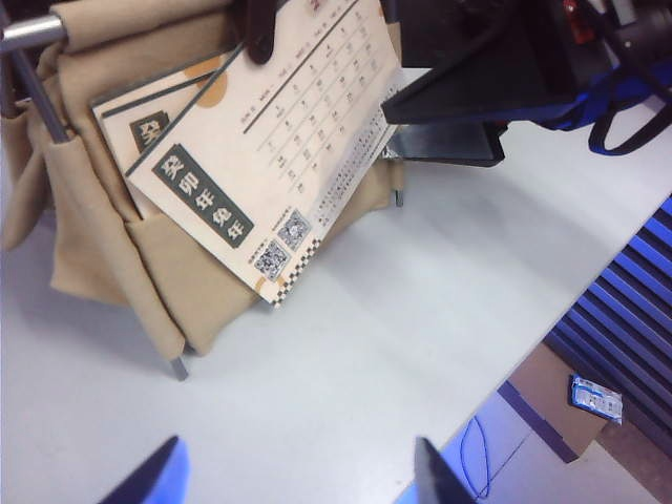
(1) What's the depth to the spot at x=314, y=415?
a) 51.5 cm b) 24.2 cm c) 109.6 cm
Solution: b
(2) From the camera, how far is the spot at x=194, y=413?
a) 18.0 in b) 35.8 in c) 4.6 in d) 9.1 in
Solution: d
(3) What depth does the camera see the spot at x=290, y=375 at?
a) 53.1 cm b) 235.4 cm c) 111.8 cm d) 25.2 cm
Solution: d
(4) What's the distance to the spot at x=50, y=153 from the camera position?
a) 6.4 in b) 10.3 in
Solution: a
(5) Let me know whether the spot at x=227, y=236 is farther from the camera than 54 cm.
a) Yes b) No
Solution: b
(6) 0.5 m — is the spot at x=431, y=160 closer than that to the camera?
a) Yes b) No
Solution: a
